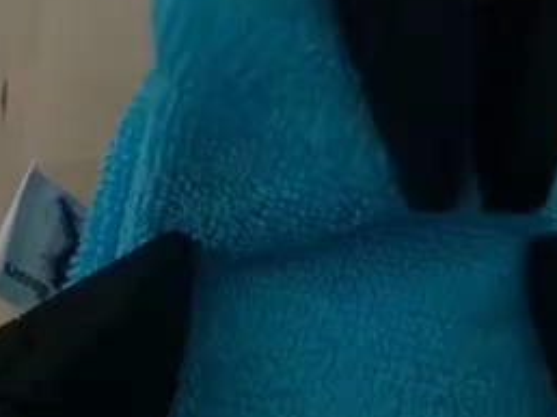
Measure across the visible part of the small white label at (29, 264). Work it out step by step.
Real span ≈ 2.2 cm
Opposite edges: (13, 305), (61, 190)
Span in the image = √((61 − 13)² + (305 − 190)²) = 125 px
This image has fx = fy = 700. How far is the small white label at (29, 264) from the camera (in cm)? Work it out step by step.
Depth = focal length × real span ÷ span in the image = 700 × 2.2 ÷ 125 = 12.3 cm
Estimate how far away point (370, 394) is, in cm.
9.3
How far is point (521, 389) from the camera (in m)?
0.094
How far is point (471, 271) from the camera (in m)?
0.102
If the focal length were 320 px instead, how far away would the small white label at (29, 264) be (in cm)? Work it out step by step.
Depth = focal length × real span ÷ span in the image = 320 × 2.2 ÷ 125 = 5.6 cm
